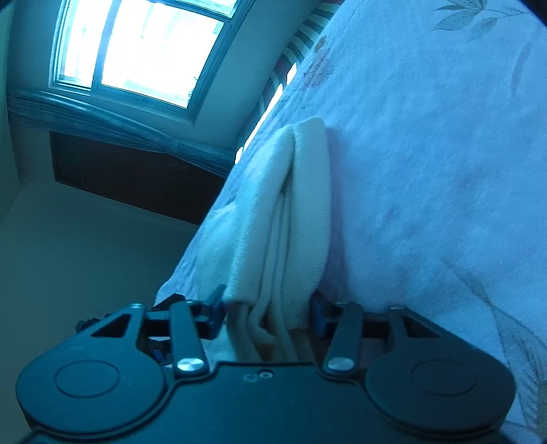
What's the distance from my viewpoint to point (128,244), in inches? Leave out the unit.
95.3

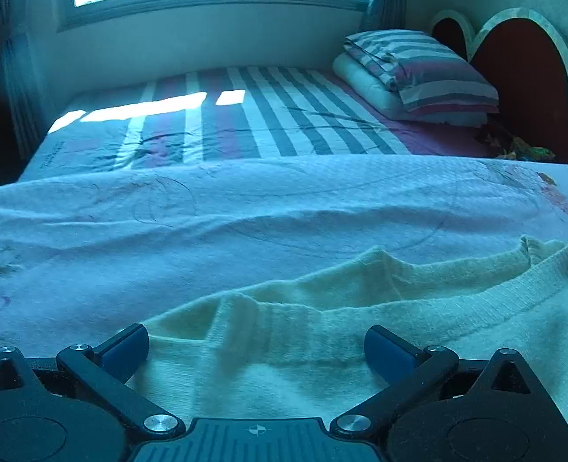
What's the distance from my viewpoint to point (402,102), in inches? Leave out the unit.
43.9

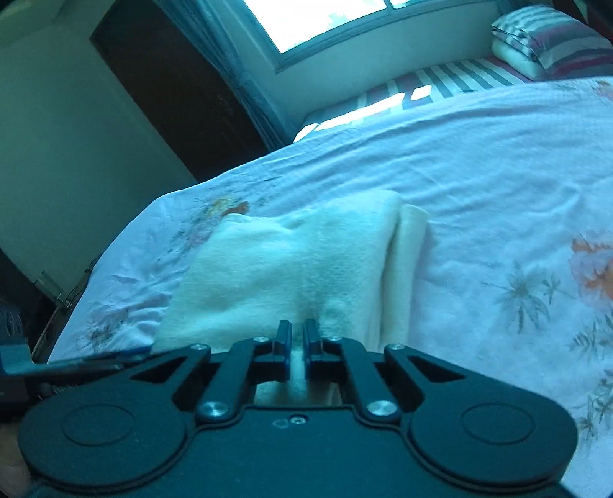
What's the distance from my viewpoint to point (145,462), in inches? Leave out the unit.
1.4

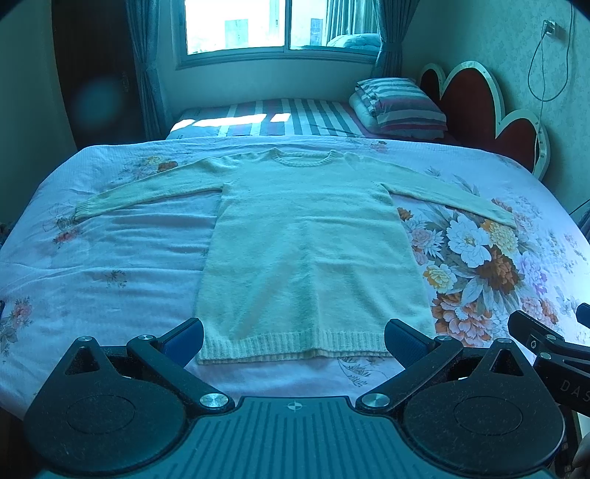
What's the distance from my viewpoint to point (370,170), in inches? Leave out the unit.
26.4

